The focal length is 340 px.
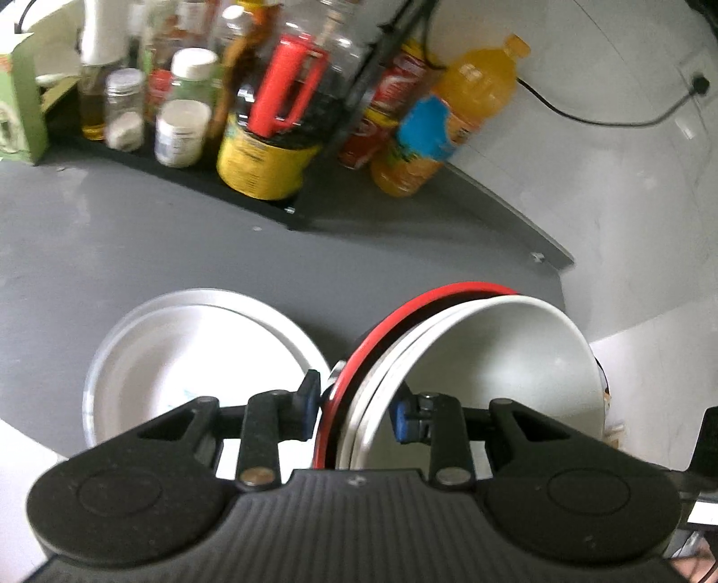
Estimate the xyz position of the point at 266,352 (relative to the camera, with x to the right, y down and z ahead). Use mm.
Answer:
(-78, 49, 274)

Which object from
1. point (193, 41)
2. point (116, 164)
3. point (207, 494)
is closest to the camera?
point (207, 494)

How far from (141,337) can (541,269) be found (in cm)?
69.7

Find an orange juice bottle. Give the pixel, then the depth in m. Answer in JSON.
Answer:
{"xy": [449, 130], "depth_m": 0.359}

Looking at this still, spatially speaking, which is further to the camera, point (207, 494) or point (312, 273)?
point (312, 273)

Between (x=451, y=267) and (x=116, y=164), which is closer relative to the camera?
(x=116, y=164)

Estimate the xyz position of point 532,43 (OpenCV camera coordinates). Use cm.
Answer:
(22.6, -32.6, 29.0)

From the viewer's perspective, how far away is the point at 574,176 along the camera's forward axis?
1.516 ft

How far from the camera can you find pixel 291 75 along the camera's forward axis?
21.4 cm

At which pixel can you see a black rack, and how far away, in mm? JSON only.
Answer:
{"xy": [260, 208], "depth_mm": 346}

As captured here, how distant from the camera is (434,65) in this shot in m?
0.321

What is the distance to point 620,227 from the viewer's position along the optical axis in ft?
1.733

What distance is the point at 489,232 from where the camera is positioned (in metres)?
0.568

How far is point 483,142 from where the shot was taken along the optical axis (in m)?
0.456

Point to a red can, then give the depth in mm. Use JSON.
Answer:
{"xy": [388, 109], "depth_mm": 372}

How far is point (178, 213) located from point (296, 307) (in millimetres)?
165

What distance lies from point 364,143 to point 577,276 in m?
0.637

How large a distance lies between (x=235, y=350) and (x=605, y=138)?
0.595 m

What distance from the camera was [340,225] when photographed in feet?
1.333

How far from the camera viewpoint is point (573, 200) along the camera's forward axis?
1.674ft
